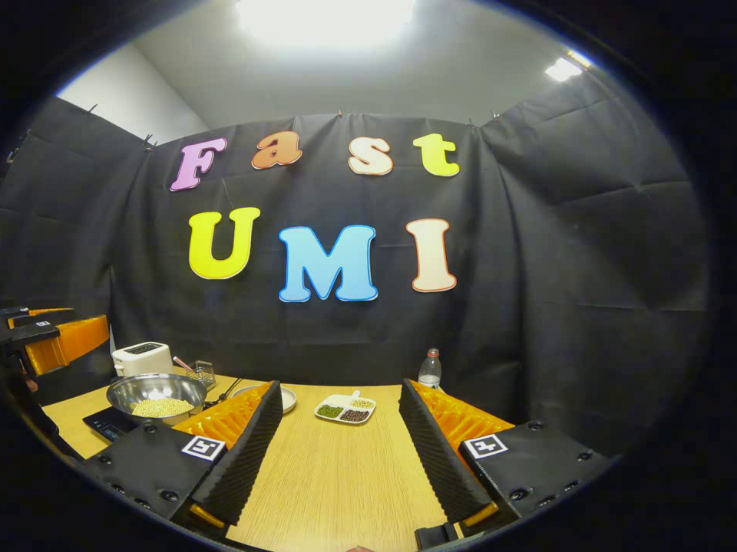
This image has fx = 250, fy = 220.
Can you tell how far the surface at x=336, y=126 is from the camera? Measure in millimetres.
Approximately 1026 millimetres
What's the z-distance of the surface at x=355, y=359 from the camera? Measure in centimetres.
Approximately 86.0 centimetres
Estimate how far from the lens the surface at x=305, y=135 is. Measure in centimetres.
Approximately 99.9 centimetres
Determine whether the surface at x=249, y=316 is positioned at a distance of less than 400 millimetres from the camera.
Nope
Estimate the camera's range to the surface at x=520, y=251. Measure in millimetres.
Approximately 842 millimetres
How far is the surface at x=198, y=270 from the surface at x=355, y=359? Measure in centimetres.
Approximately 75.2 centimetres
